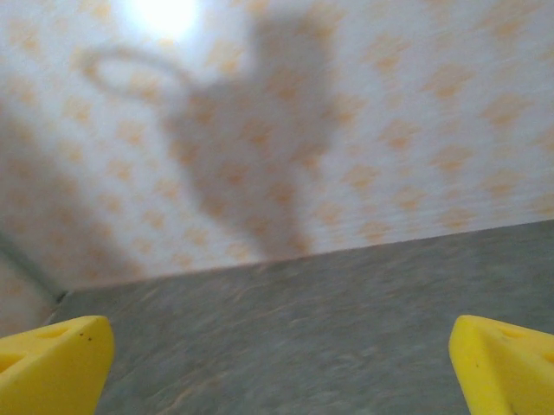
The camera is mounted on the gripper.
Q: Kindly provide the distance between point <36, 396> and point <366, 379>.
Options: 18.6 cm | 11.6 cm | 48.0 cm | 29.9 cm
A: 48.0 cm
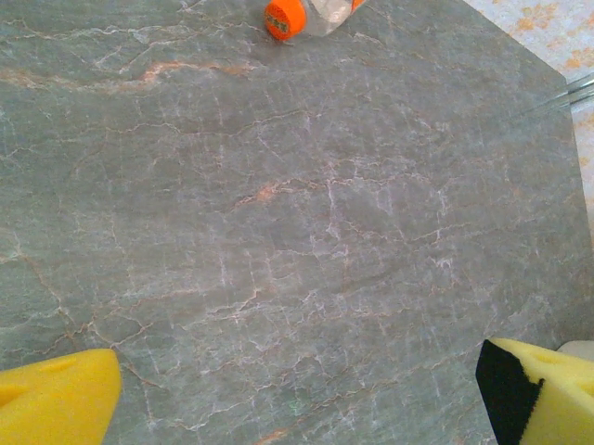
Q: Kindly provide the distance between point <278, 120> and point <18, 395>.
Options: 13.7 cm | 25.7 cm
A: 25.7 cm
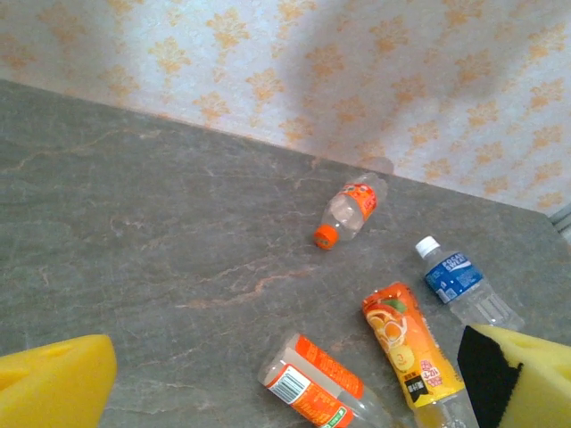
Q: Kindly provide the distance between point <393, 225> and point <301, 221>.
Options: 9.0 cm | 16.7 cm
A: 16.7 cm
